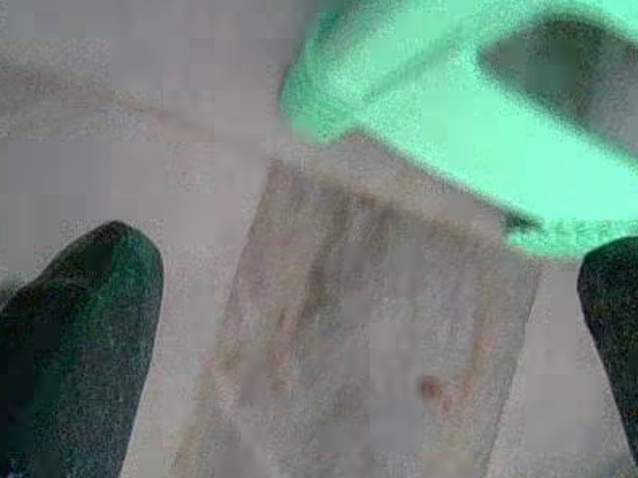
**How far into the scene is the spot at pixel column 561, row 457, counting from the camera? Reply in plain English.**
Close to 70.1 centimeters.

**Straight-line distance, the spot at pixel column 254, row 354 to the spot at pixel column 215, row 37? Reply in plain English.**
Best guess: 30.9 centimeters.

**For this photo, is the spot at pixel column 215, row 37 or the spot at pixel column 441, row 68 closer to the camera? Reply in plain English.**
The spot at pixel column 441, row 68, by the look of it.

